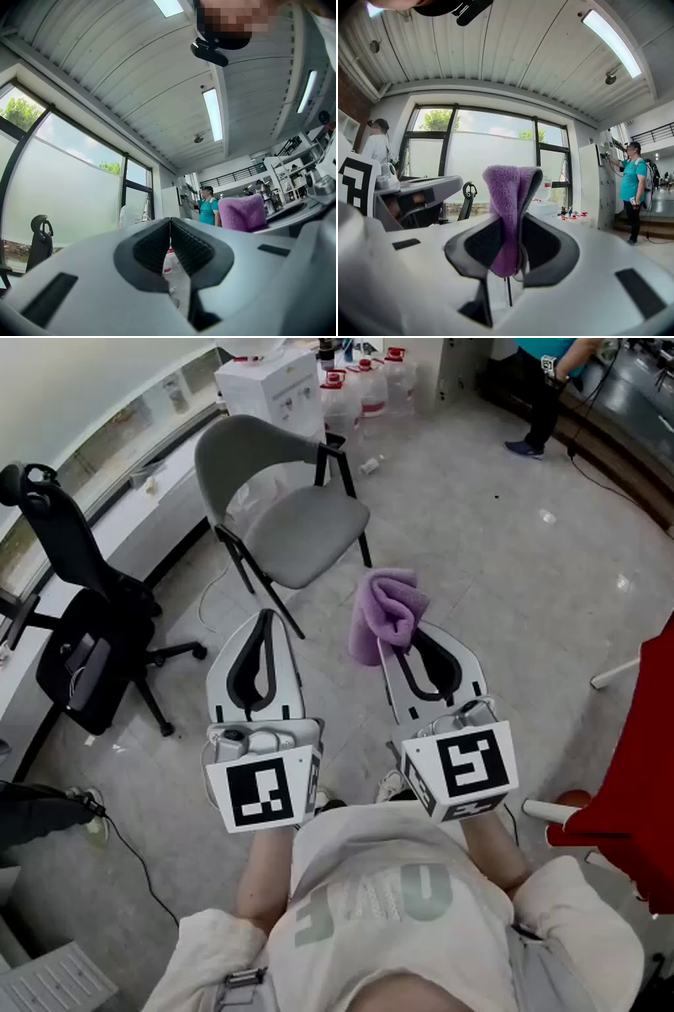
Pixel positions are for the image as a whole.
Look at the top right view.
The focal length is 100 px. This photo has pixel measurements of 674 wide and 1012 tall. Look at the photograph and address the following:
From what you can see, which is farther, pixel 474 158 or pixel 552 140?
pixel 552 140

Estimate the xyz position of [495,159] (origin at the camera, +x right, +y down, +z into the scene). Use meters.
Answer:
(-0.184, -0.147, 1.766)

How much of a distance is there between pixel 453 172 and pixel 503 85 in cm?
176.8

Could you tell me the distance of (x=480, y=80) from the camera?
1.391m

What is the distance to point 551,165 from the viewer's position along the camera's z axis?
200.4 centimetres

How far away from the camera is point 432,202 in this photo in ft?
0.352

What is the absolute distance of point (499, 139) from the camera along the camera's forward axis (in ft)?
5.978

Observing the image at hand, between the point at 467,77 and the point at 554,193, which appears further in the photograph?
the point at 554,193

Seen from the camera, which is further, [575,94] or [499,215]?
[575,94]

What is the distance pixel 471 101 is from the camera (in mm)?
1626

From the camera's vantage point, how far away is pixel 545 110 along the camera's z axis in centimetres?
175.8

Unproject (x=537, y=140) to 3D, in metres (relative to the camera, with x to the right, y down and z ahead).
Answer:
(0.651, -0.562, 1.921)

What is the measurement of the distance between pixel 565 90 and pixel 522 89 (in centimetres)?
84.4

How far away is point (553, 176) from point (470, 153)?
68.67 inches

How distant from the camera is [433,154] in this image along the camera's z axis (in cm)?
151.7

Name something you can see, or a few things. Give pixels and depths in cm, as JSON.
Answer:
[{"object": "cloth", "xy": [509, 211], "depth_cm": 9.5}]

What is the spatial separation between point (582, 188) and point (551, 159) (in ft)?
3.001

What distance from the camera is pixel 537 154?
1879mm
